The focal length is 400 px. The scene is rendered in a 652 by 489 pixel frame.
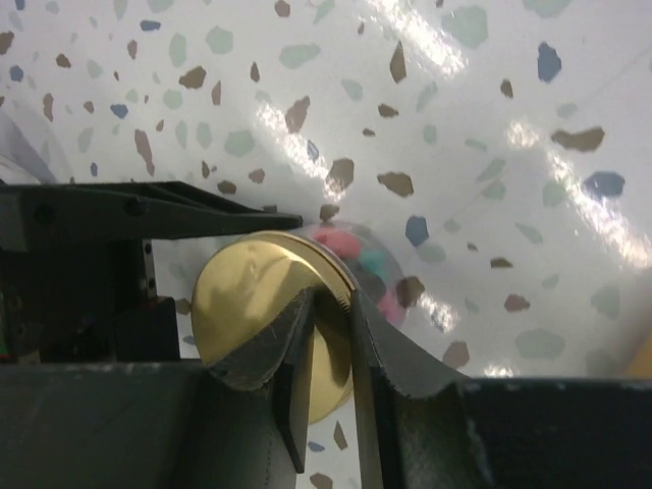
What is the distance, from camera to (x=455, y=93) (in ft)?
0.60

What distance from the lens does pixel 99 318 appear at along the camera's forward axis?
0.580 ft

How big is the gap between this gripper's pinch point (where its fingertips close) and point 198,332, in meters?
0.07

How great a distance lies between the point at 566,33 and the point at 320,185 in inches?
5.09

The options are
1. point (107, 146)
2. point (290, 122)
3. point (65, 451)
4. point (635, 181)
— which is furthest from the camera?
point (107, 146)

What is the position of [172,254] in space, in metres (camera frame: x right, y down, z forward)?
(-0.108, 0.002, 0.268)

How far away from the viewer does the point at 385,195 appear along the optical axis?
0.673 feet

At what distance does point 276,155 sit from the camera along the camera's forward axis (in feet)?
0.74

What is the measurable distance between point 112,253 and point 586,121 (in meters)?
0.23

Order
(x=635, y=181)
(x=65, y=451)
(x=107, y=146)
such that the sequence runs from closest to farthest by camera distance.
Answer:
1. (x=65, y=451)
2. (x=635, y=181)
3. (x=107, y=146)

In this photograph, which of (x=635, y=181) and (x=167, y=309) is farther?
(x=167, y=309)

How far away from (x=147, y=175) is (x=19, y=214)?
0.463 ft

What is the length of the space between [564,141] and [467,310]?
88 millimetres

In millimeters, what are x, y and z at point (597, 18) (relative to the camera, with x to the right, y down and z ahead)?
(106, -93, 159)

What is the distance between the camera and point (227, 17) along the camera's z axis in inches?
8.75

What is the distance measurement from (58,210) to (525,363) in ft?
0.69

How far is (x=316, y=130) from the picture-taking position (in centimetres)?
21.3

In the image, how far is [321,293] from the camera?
5.91 inches

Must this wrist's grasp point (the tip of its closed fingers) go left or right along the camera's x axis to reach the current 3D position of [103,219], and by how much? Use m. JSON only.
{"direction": "left", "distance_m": 0.088}

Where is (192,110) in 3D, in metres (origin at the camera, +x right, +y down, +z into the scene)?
(-0.086, -0.085, 0.242)

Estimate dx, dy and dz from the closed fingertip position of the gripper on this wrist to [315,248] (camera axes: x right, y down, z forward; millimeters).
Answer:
(-6, -19, 6)

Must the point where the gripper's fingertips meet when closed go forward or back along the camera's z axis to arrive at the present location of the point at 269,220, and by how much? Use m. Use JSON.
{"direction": "forward", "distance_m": 0.048}

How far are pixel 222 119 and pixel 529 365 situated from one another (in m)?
0.21

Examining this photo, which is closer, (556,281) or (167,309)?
(556,281)

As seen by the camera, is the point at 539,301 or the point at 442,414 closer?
the point at 442,414

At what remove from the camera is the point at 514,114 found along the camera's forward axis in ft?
0.58

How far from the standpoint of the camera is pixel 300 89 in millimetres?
213
